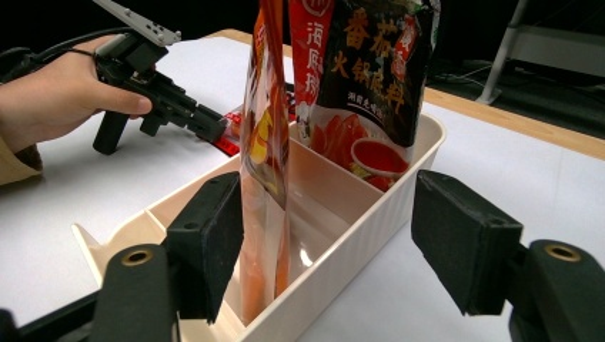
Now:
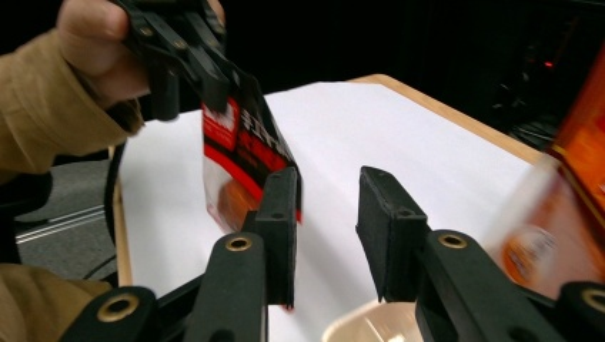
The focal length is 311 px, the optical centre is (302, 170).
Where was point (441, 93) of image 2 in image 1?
hidden
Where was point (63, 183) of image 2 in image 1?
out of view
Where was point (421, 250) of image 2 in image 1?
on the gripper
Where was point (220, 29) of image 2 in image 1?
moved
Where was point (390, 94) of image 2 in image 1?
[230, 43]
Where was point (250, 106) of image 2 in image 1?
moved
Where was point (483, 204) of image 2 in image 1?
hidden
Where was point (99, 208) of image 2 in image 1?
out of view
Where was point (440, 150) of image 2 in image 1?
hidden
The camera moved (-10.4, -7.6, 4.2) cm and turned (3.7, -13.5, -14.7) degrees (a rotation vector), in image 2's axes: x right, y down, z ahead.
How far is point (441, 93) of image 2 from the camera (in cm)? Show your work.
In image 1: hidden, so can't triangulate
Depth ≈ 158.0 cm
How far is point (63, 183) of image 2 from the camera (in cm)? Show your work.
In image 1: out of view, so can't triangulate
Depth ≈ 142.3 cm
